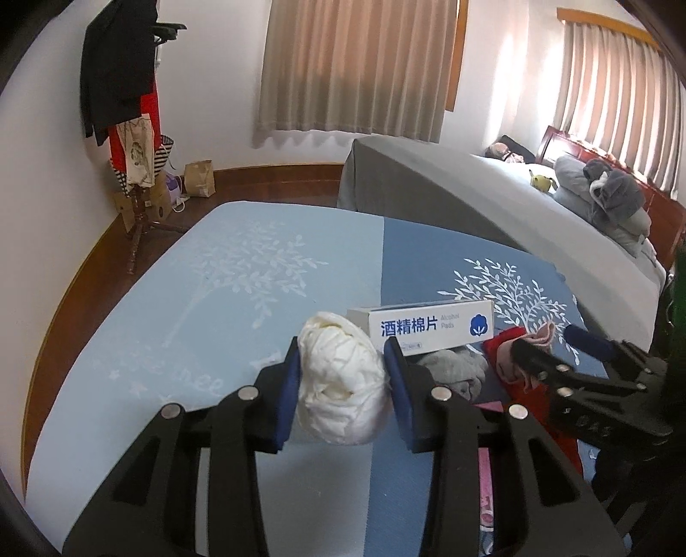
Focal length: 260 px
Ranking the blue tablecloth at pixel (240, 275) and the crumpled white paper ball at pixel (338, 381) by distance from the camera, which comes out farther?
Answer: The blue tablecloth, I'd say.
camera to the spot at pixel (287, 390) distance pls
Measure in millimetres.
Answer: The depth is 83 millimetres.
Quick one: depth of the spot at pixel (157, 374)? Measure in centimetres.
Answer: Looks like 15.8 centimetres.
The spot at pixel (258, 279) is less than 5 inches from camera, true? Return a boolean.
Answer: False
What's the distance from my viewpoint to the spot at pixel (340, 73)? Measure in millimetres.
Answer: The depth is 1447 millimetres.
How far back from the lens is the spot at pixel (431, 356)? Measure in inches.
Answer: It's 6.1 inches away.
